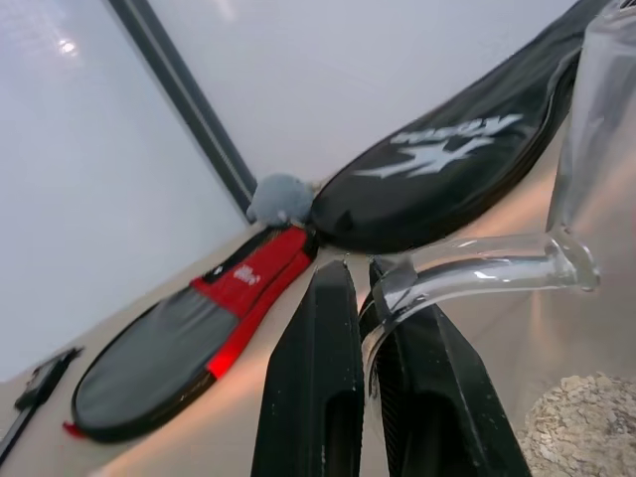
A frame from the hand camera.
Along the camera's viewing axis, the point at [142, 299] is 528 mm out.
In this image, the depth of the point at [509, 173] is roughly 344 mm.
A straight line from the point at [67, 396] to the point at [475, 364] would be 476 mm long.
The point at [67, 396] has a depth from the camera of 411 mm.
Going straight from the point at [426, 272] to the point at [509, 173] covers 312 mm.
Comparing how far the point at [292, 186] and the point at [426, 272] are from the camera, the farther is the point at [292, 186].
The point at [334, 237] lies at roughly 390 mm from the camera.
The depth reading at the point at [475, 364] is 64 mm.
